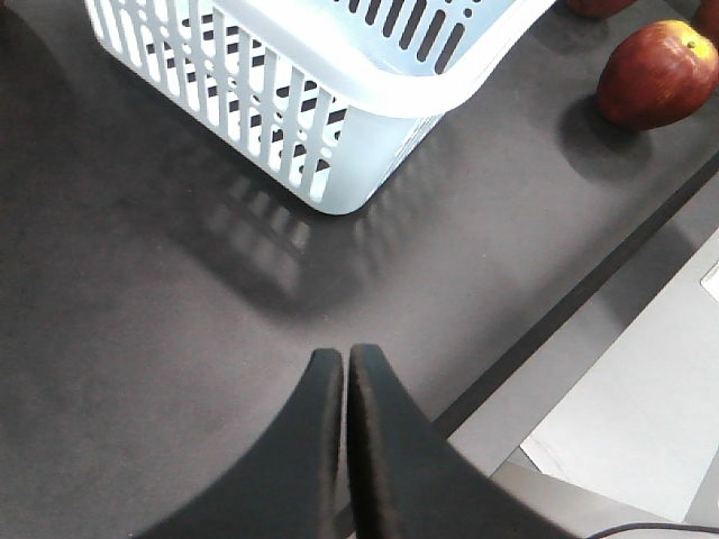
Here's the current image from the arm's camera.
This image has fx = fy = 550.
So is the spot at (x=227, y=310) further from the camera than 30 in, would you say? No
Work out how far the apple located at (x=663, y=73) is from the camera's viewpoint. It's 15.2 in away.
camera to the spot at (x=85, y=183) longer than camera to the spot at (x=426, y=92)? Yes
Work out which of the spot at (x=549, y=362) and the spot at (x=515, y=64) is closer to the camera. I'd say the spot at (x=549, y=362).
